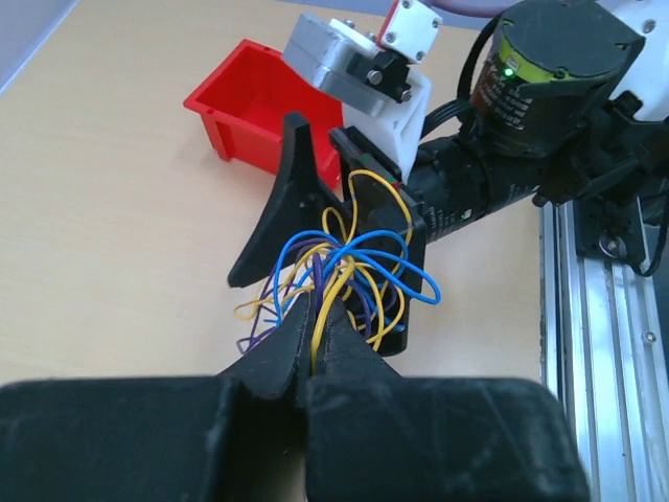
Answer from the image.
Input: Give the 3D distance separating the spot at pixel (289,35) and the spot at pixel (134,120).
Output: about 25.5 cm
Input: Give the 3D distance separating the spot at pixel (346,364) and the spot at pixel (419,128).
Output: about 15.0 cm
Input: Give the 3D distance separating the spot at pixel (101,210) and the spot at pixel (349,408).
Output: about 50.5 cm
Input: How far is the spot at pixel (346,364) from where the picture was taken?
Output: about 8.4 cm
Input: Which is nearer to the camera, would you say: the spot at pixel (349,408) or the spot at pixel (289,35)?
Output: the spot at pixel (349,408)
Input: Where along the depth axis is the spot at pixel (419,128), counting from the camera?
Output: about 20.1 cm
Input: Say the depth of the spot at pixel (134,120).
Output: about 51.7 cm
